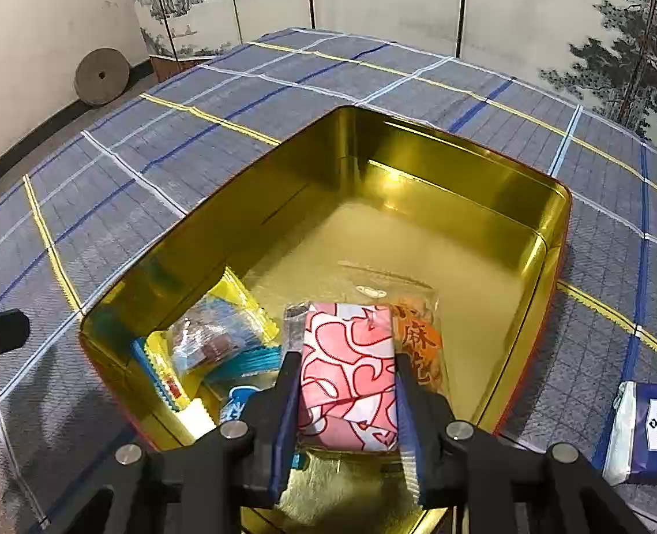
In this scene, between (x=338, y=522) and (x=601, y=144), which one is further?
(x=601, y=144)

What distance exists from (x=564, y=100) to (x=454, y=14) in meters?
0.61

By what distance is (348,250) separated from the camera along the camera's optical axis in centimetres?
22.4

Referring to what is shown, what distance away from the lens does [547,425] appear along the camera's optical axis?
0.14 m

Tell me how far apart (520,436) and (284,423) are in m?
0.13

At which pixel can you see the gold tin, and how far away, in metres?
(468, 170), 0.221 metres

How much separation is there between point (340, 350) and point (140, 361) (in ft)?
0.39

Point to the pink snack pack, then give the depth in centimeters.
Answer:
(346, 377), 10.3 centimeters

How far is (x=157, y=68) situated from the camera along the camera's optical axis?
176.1 centimetres

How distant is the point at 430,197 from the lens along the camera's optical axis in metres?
0.25

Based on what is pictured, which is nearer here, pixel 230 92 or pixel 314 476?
pixel 314 476

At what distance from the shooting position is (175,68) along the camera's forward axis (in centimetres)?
165.0

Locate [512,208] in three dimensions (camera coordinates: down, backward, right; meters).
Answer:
(-0.040, -0.216, 0.125)

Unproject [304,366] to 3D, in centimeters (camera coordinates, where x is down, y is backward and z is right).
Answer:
(3.0, -10.5, -0.7)

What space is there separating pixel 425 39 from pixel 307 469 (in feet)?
3.58

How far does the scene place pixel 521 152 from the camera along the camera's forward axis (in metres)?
0.28

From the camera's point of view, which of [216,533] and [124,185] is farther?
[124,185]

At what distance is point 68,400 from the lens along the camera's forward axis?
0.16 meters

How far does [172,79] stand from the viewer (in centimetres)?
46.8
